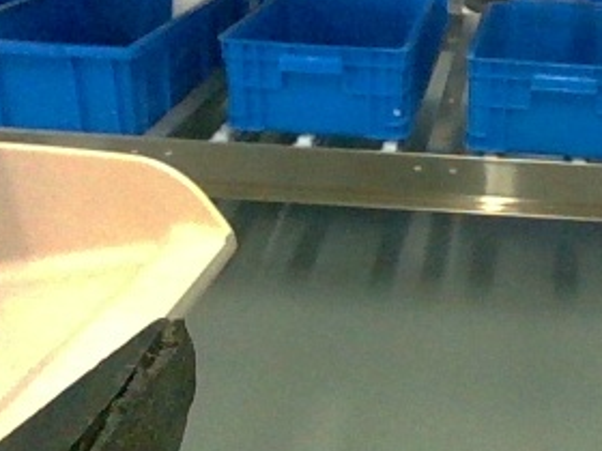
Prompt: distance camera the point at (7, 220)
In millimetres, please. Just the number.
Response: 317

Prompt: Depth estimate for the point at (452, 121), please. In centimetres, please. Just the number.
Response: 153.3

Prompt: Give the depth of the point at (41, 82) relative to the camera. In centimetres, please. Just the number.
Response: 151.9

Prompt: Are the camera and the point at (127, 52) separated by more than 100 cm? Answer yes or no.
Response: yes

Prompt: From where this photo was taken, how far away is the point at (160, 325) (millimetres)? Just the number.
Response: 103

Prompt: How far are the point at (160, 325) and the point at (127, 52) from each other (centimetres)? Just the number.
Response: 142.3

